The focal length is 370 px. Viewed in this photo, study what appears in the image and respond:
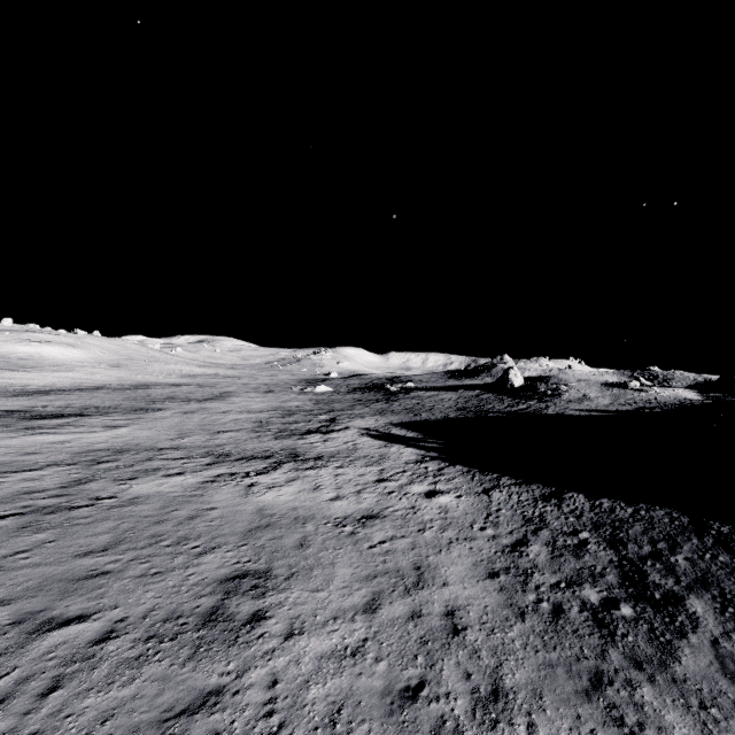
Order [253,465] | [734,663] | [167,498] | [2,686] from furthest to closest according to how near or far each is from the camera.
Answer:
[253,465] → [167,498] → [734,663] → [2,686]

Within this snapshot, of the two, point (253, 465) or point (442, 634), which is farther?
point (253, 465)

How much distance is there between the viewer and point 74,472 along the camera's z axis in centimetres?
1845

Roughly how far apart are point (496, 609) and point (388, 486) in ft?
32.3

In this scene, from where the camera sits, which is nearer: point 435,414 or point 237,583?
point 237,583

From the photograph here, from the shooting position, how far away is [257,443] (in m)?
27.2

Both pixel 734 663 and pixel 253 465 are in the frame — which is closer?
pixel 734 663

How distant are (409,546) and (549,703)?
6.44 metres

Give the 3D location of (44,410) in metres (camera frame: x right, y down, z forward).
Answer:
(-29.50, 3.93, 33.53)

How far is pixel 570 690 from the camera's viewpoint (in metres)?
7.73

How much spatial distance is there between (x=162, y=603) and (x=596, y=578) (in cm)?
1298

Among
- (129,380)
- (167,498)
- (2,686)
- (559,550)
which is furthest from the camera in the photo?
(129,380)

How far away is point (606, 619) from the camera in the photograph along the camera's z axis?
10008mm

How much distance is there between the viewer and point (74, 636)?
8.25 meters

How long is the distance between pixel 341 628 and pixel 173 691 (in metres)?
3.70

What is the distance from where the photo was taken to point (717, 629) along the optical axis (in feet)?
31.6

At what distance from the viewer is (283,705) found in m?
7.00

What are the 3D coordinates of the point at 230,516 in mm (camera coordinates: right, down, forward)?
(-5567, 6032, 14906)

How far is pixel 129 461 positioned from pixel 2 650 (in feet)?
47.4

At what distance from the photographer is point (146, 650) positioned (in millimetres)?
8031

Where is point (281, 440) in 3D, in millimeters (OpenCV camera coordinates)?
(-6733, 5739, 28922)

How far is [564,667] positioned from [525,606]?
2.09 metres

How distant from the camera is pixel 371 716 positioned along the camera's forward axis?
6.93m
